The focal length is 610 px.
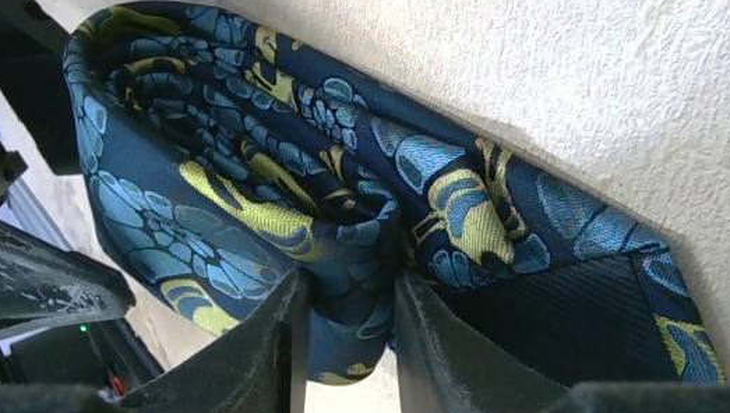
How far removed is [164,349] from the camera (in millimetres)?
385

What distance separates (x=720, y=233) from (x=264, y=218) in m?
0.088

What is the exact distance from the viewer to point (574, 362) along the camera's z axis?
11.7 centimetres

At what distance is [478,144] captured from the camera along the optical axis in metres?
0.123

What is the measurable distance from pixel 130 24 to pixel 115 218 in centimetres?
5.8

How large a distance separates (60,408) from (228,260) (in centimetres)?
11.9

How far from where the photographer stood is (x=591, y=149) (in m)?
0.109

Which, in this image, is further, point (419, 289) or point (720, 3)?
point (419, 289)

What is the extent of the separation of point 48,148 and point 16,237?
0.093 metres

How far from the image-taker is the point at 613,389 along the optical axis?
0.034 m

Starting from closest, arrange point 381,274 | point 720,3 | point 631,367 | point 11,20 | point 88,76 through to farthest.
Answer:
1. point 720,3
2. point 631,367
3. point 381,274
4. point 88,76
5. point 11,20

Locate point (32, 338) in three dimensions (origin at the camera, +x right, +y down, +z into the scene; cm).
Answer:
(-24.8, 9.8, 44.4)

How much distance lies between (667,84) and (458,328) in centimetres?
5.1

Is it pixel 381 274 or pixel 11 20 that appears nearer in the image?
pixel 381 274

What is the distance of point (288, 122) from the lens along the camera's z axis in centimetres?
16.1

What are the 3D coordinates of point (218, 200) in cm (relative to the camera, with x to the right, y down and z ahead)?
(-3.4, -0.1, 14.0)

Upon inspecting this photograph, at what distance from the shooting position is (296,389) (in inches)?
4.39

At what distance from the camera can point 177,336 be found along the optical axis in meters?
0.353

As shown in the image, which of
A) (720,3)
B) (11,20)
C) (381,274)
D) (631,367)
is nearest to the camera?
(720,3)

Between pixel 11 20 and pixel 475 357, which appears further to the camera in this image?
pixel 11 20

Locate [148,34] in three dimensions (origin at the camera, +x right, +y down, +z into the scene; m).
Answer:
(-0.065, -0.052, 0.181)

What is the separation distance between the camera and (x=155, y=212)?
0.155 meters

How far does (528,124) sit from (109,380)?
43.5 cm
